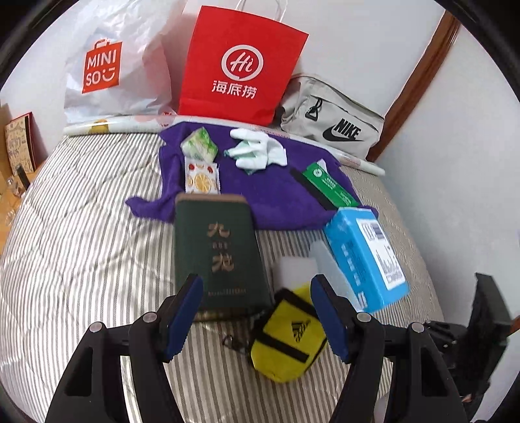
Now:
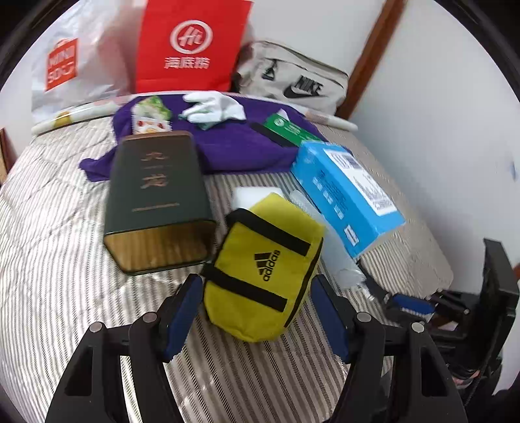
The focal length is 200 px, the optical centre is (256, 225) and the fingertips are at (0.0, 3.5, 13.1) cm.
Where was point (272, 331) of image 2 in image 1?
[295, 374]
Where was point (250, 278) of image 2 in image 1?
[286, 339]
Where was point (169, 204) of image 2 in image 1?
[237, 290]
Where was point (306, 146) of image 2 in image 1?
[342, 214]
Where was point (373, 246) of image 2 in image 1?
[378, 311]
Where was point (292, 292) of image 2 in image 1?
[313, 350]
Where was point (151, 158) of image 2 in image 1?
[215, 232]
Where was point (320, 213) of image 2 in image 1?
[342, 273]
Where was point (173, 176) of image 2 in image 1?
[237, 258]
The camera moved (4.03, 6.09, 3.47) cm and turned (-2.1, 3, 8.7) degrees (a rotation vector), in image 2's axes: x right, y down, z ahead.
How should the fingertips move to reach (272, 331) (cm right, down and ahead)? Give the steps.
Match in image 1: (295, 374)
Lens distortion: too large to triangulate
Estimated depth ≈ 12.7 cm
Right of the camera ≈ 1.1 cm
Down from the camera ≈ 7.5 cm
Offset = (right, down, depth) − fingertips = (1.1, 7.5, 12.7) − (0.0, 3.5, 13.1) = (1.1, 4.0, -0.4) cm
Would the fingertips close on that exact spot? no
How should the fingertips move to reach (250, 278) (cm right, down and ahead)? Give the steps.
Match in image 1: (286, 339)
Lens distortion: too large to triangulate
Estimated depth ≈ 14.0 cm
Right of the camera = (x − centre x) × depth ÷ focal length = (250 − 256) × 14.0 ÷ 200 = -0.4 cm
Down from the camera = (y − centre y) × depth ÷ focal length = (278 − 225) × 14.0 ÷ 200 = 3.7 cm
Offset = (right, down, depth) − fingertips = (-0.4, 3.7, 14.0) − (0.0, 3.5, 13.1) = (-0.4, 0.2, 0.9) cm
Would the fingertips close on that exact spot? maybe
